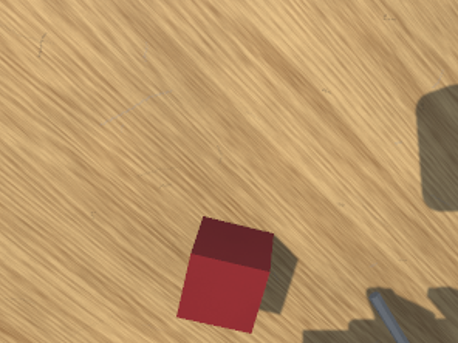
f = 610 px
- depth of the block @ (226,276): 20.4 centimetres
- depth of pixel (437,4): 18.8 centimetres
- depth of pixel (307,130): 20.9 centimetres
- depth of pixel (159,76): 20.8 centimetres
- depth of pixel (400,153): 20.8 centimetres
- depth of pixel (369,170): 21.2 centimetres
